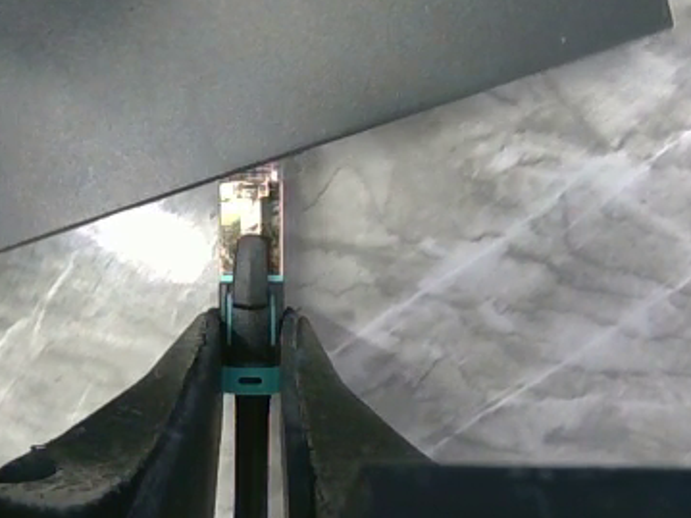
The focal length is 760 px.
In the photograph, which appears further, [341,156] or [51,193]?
[341,156]

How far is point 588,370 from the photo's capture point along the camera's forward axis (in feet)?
0.517

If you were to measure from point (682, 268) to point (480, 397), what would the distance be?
47 millimetres

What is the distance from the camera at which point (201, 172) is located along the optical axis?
127 millimetres

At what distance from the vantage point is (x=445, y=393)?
16.0 cm

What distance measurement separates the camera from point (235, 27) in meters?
0.122

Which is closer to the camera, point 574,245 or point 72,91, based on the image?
point 72,91

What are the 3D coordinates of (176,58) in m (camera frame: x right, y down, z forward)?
(-0.028, -0.033, 0.123)

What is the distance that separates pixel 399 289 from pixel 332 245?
0.016m

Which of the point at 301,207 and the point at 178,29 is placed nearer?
the point at 178,29

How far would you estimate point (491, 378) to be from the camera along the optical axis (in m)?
0.159

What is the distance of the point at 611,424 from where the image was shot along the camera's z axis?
0.160 metres

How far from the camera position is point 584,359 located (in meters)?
0.157

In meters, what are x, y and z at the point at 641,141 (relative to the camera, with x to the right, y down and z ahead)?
(0.056, -0.022, 0.148)

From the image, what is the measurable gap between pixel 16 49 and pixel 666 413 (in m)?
0.142

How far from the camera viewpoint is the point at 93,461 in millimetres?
78

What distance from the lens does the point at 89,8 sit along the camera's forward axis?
0.121m

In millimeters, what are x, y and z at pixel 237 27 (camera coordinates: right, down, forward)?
(-18, -38, 122)

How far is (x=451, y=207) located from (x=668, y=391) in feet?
0.189

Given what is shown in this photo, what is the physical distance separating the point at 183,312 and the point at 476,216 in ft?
0.207
